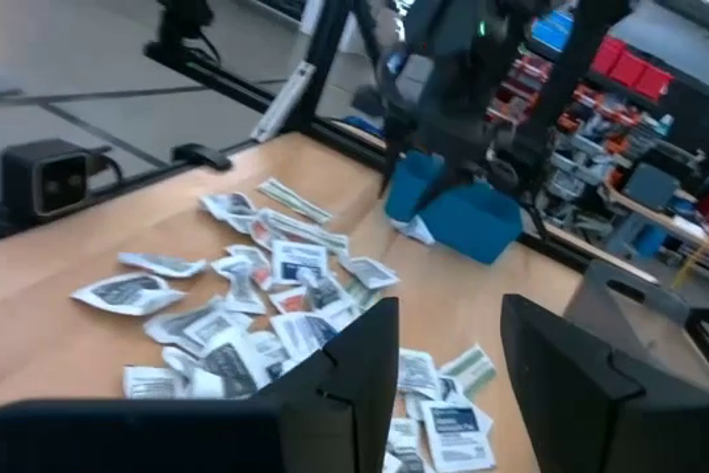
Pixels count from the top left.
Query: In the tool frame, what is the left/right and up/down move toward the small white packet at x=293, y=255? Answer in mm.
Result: 118 to the left, then 97 down
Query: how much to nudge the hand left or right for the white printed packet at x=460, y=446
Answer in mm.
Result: 25 to the right
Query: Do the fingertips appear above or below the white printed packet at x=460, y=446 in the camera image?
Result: above
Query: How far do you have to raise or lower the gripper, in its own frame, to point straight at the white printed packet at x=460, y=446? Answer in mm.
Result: 183 down
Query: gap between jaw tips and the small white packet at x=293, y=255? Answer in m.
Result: 0.31
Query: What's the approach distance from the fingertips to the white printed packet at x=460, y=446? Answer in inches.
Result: 5
